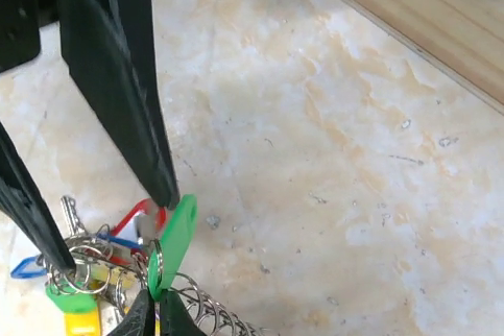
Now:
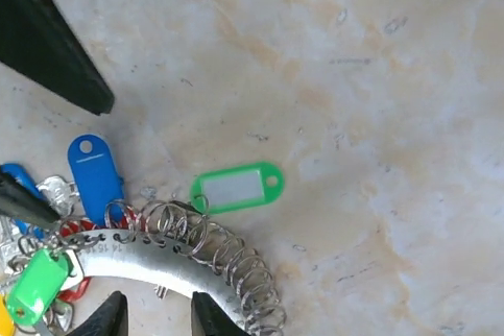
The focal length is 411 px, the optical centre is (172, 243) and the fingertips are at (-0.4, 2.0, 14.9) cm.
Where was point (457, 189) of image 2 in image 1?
[481, 284]
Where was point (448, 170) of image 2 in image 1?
[475, 266]
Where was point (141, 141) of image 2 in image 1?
[218, 178]
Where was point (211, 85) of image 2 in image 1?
[288, 149]
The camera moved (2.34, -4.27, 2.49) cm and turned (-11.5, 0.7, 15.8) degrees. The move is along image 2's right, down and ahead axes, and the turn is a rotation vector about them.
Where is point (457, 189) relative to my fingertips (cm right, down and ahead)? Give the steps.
Same point in image 1: (481, 284)
Lens distortion: small
Corrected for the turn = (481, 284) rotated by (11.5, -0.7, -15.8) degrees = (468, 116)
Shift in y = 116 - 189 = -73 px
Pixels from centre = 116 - 243 = -127 px
Depth = (focal length × move down - pixels from centre × move ahead) / shift = (411 × (-4.27) - (-127) × 2.49) / (-73) = (-1754.97 - (-316.23)) / (-73) = -1438.74 / (-73) = 19.7 cm
Right of the camera ≈ 13.9 cm
Down from the camera ≈ -2.6 cm
From the fingertips = (right, down, depth) - fingertips = (13.9, -2.6, 19.7) - (-0.4, 2.0, 14.9) = (14.3, -4.6, 4.8) cm
Would closing now pinch that exact spot? no
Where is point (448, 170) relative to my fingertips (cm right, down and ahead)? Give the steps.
Same point in image 1: (475, 266)
Lens distortion: small
Corrected for the turn = (475, 266) rotated by (11.5, -0.7, -15.8) degrees = (459, 99)
Shift in y = 99 - 170 = -71 px
Pixels from centre = 99 - 243 = -144 px
Depth = (focal length × move down - pixels from centre × move ahead) / shift = (411 × (-4.27) - (-144) × 2.49) / (-71) = (-1754.97 - (-358.56)) / (-71) = -1396.41 / (-71) = 19.7 cm
Right of the camera ≈ 13.5 cm
Down from the camera ≈ -3.5 cm
From the fingertips = (right, down, depth) - fingertips = (13.5, -3.5, 19.7) - (-0.4, 2.0, 14.9) = (13.9, -5.5, 4.8) cm
Would closing now pinch that exact spot? no
